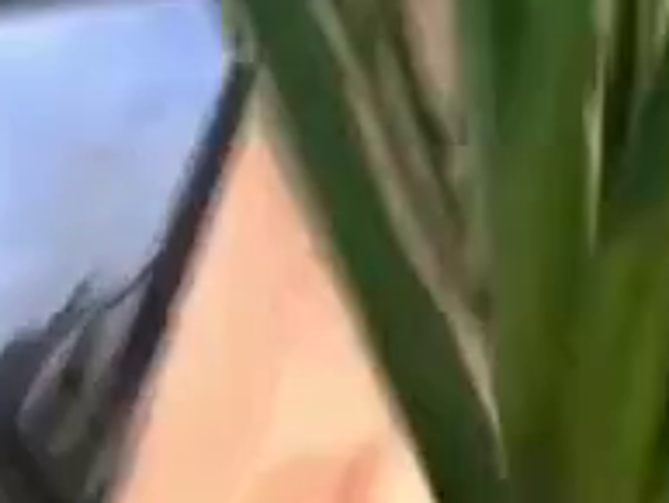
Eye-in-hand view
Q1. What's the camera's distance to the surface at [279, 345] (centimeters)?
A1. 45.6 centimeters

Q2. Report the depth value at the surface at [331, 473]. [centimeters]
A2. 39.1 centimeters

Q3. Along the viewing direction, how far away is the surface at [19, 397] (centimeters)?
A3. 37.9 centimeters

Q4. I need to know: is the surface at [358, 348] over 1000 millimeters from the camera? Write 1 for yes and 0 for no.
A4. 0

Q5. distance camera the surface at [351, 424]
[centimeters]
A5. 40.8 centimeters

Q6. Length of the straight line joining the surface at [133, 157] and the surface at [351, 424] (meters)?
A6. 0.264 meters

